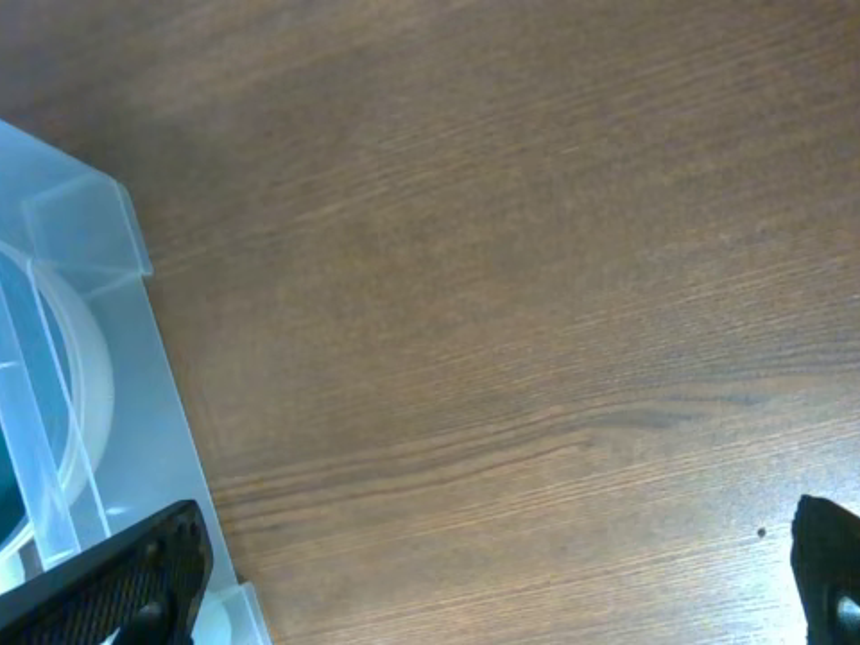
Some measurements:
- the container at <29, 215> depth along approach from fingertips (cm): 21
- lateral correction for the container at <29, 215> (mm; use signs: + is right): -234
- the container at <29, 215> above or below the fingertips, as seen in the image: above
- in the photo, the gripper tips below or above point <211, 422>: below
